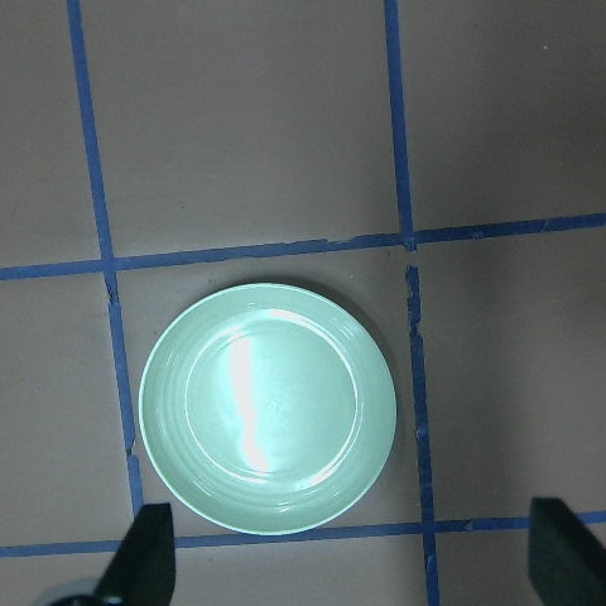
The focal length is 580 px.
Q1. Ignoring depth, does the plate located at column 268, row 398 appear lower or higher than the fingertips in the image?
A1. higher

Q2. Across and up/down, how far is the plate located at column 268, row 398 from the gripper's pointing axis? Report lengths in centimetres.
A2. 4.0 cm left and 5.2 cm down

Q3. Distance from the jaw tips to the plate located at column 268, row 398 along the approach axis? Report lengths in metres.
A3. roughly 0.314 m

